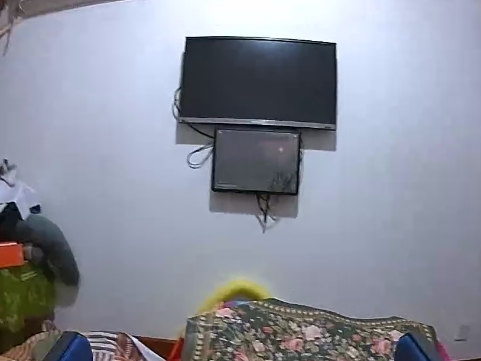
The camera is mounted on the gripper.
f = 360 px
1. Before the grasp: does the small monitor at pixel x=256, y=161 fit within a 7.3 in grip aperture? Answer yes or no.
No.
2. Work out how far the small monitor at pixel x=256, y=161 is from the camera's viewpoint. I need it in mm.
About 1574 mm.
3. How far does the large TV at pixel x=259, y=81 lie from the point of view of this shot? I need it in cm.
About 154.9 cm.
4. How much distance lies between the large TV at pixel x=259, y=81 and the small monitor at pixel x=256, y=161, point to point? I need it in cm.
About 37.2 cm.
